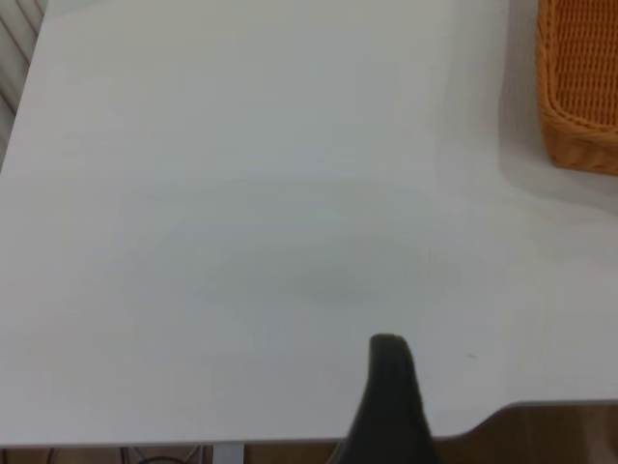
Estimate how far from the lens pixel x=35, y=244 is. Pixel x=35, y=244 sits about 53.3 centimeters away.
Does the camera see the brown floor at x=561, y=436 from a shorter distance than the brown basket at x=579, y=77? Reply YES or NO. NO
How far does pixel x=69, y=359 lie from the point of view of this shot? 48.6 centimeters.
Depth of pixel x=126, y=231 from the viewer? Roughly 53.8 centimeters.
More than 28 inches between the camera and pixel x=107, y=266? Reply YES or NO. NO
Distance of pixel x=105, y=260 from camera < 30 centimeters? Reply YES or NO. NO
